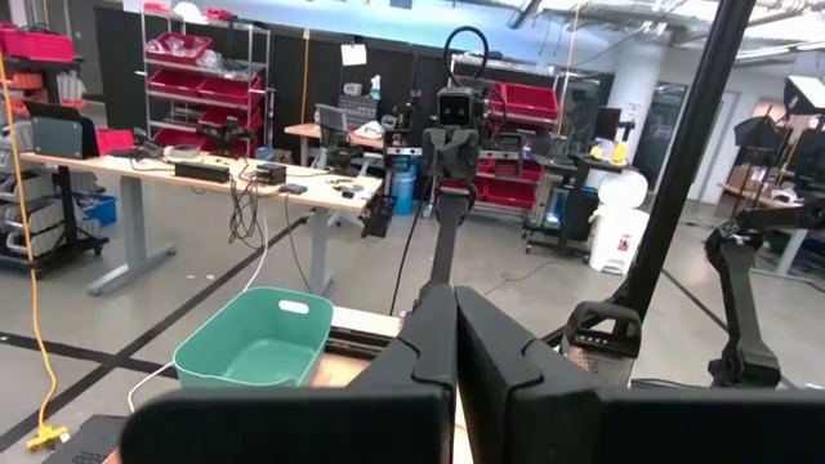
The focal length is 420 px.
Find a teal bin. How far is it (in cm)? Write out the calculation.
Pixel: (255, 347)
Opposite edges: (188, 338), (327, 336)
Apparent span = sqrt((327 - 188)^2 + (338 - 336)^2) = 139 px
Real span ≈ 25.6 cm
Distance from the camera = focal length * real span / apparent span = 420 * 25.6 / 139 = 77.4 cm
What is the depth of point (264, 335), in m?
0.839
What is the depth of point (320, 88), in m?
4.710
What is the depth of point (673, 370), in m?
2.497
